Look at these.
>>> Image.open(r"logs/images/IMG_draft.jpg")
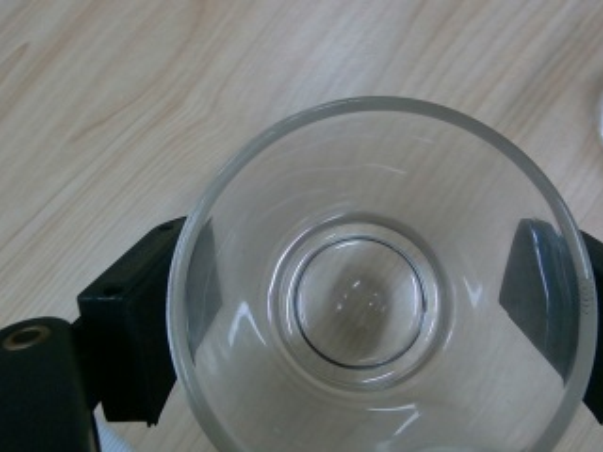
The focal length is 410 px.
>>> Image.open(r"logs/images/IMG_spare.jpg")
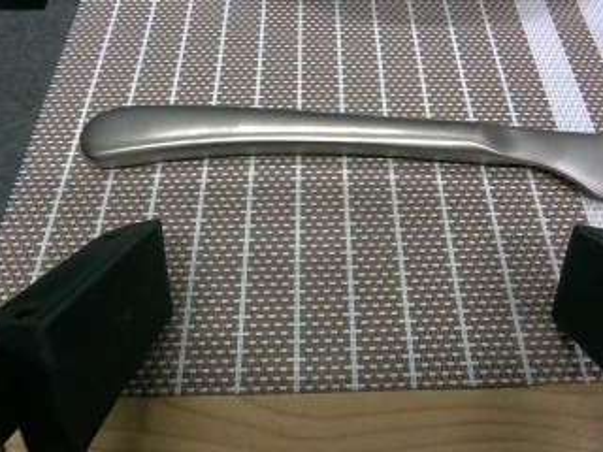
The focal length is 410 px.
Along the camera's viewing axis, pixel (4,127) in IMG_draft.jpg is 212 mm out.
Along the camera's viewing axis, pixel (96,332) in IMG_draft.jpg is 70 mm out.
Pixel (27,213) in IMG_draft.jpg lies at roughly 201 mm from the camera.
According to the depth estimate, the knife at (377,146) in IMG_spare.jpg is 111 mm from the camera.
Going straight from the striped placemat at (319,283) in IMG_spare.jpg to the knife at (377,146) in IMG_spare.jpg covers 41 mm.
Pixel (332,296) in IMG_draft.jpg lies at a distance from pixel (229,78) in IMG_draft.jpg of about 119 mm.
